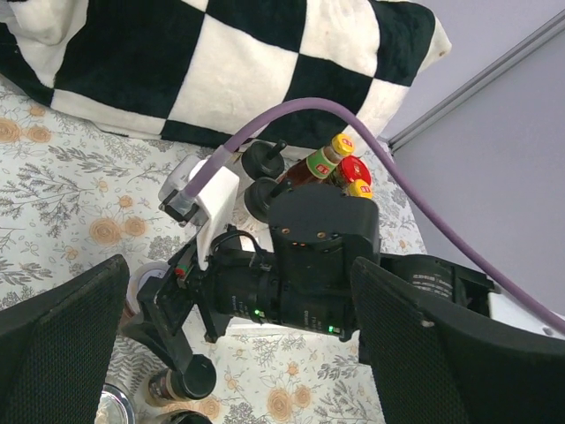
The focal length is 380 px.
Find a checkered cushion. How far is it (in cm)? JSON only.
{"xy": [162, 68], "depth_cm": 48.2}
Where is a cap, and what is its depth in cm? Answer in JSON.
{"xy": [342, 143], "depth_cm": 52.5}
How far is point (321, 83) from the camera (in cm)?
57.8
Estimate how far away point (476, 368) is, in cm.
7.1
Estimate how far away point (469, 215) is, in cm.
88.8
